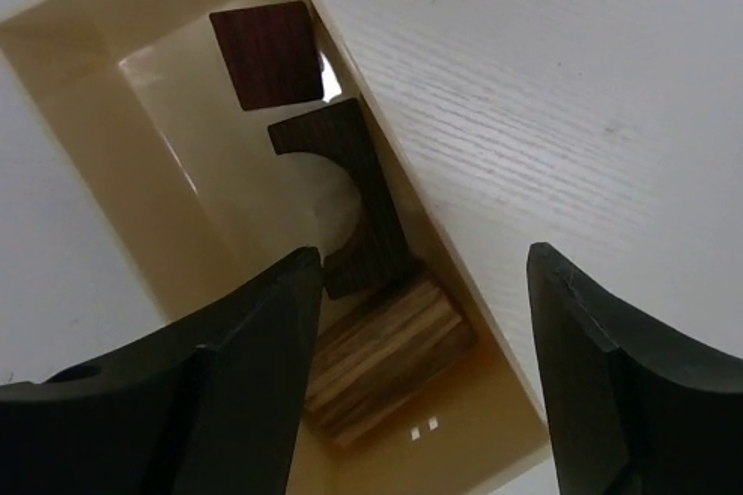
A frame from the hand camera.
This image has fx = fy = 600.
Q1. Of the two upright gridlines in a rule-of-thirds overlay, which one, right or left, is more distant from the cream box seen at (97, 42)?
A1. Right.

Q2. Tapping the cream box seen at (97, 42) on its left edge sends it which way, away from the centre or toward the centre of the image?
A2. Toward the centre.

